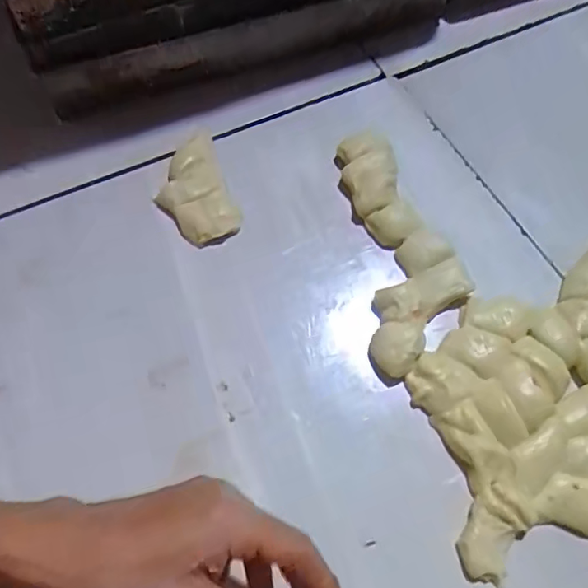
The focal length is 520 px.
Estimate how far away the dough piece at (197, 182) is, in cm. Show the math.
Opposite edges: (179, 146), (215, 242)
Actual size ~ 9.4 cm
Apparent size = sqrt((215 - 179)**2 + (242 - 146)**2) = 103 px
Depth = focal length * actual size / apparent size = 520 * 9.4 / 103 = 47.5 cm
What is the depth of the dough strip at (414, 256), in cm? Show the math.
Opposite edges: (359, 133), (401, 380)
Actual size ~ 21.8 cm
Apparent size = sqrt((401 - 359)**2 + (380 - 133)**2) = 251 px
Depth = focal length * actual size / apparent size = 520 * 21.8 / 251 = 45.2 cm
